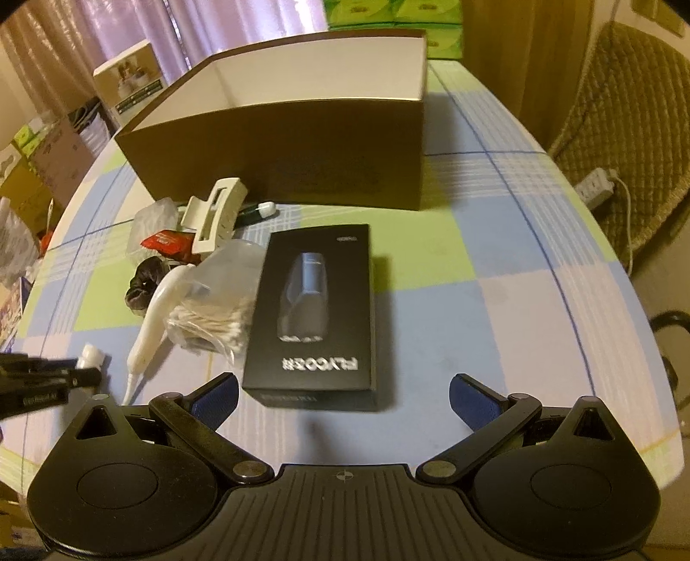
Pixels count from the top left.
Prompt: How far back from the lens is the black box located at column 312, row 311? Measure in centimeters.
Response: 21.4 centimeters.

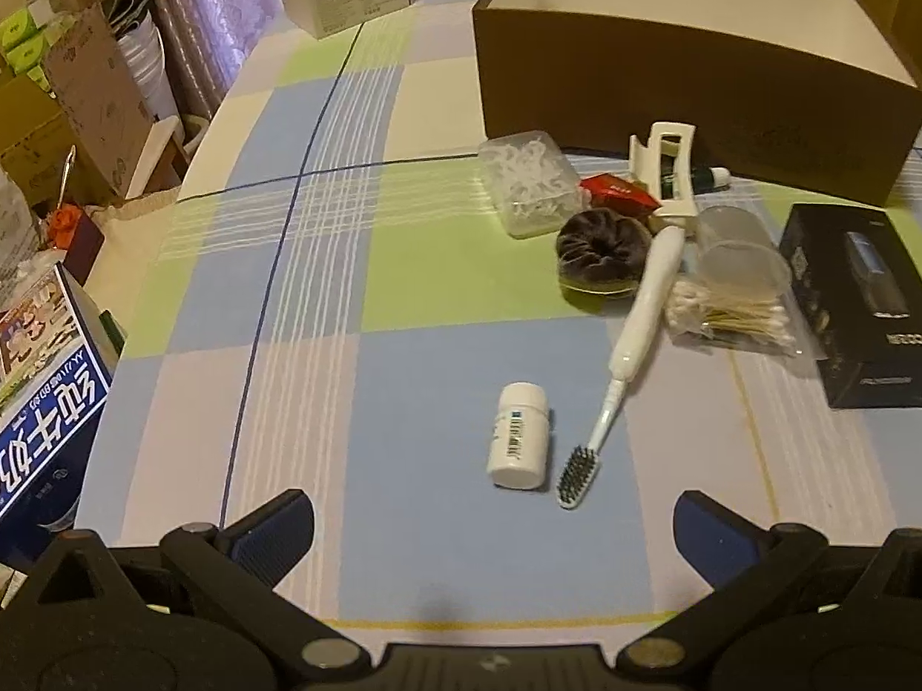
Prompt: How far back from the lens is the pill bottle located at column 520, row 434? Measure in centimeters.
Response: 26.3 centimeters.

